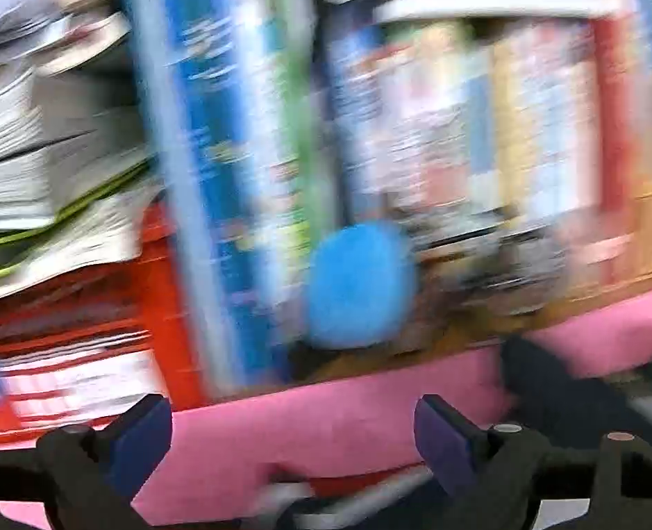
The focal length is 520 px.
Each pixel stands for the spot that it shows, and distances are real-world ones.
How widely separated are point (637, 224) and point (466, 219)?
6.75 inches

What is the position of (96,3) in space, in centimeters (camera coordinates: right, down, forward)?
(-12.8, -15.0, 24.7)

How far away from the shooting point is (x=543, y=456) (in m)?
0.088

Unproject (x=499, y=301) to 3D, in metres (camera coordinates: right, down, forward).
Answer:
(0.123, 0.025, 0.355)

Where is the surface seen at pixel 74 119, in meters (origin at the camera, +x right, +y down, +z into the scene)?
(-0.118, -0.070, 0.219)

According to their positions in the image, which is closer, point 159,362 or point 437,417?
point 437,417

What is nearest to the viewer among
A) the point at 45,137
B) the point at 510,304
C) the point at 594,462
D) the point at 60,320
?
the point at 594,462

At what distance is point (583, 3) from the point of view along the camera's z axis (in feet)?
1.139

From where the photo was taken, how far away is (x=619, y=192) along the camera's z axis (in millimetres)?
393

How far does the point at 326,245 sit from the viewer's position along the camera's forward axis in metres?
0.316

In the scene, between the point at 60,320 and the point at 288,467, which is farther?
the point at 60,320

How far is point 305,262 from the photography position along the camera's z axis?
0.334 metres

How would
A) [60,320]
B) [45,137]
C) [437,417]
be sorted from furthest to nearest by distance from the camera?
[60,320] → [45,137] → [437,417]

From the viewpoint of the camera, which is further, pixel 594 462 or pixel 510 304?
pixel 510 304

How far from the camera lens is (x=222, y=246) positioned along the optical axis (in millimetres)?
316

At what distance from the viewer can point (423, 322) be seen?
33.6cm

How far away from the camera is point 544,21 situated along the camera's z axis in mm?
363

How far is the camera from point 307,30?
311 millimetres

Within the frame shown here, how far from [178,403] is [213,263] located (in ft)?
0.290

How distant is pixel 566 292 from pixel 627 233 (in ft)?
0.368

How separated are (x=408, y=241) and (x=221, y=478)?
0.213 meters

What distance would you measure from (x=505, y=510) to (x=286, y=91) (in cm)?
28.9

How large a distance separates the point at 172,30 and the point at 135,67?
31 millimetres
